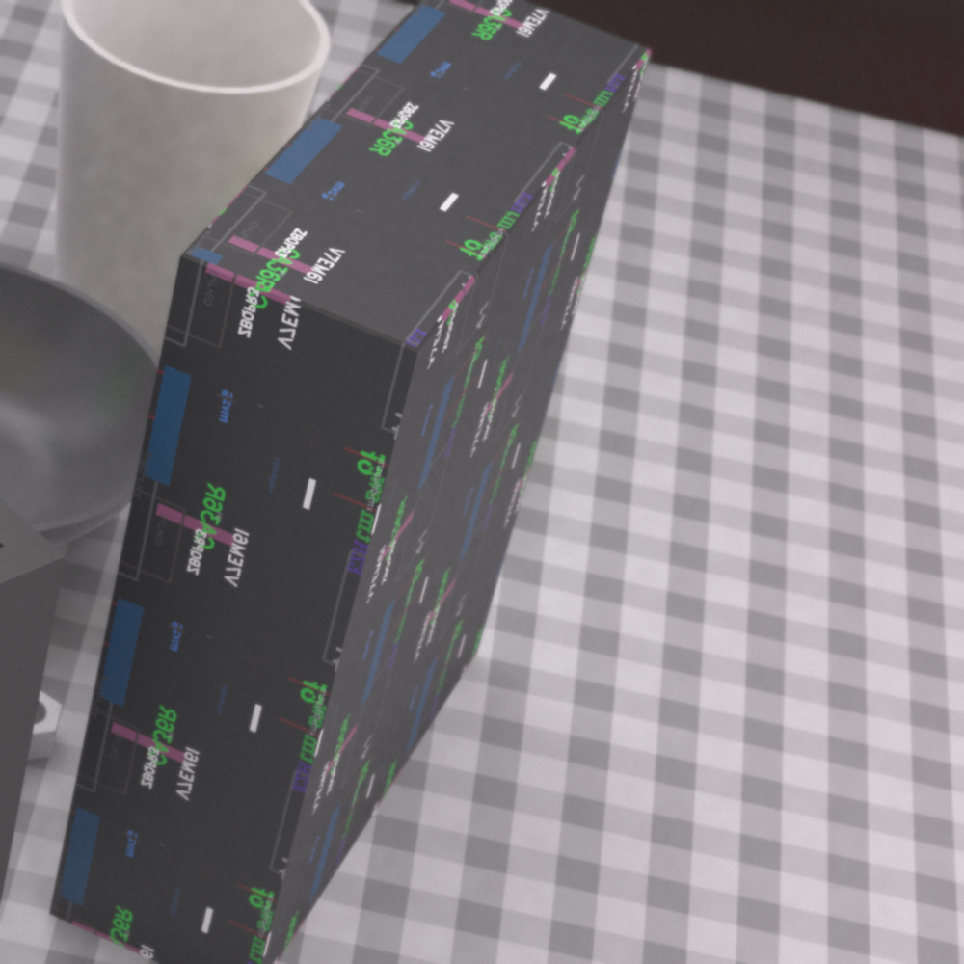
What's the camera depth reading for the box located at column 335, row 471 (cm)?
Looks like 77.7 centimeters.

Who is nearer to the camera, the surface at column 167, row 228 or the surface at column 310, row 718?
The closer one is the surface at column 310, row 718.

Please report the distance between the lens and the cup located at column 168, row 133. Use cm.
Depth: 104.0 centimeters.

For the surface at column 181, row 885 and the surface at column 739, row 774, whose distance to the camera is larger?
The surface at column 739, row 774.

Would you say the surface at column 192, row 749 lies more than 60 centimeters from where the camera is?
Yes

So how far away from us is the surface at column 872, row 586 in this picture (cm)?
Maybe 108.7 centimeters.

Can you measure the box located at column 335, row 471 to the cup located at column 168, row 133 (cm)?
29.2 centimeters

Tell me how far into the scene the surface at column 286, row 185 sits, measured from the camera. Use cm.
The camera is 79.3 centimeters from the surface at column 286, row 185.

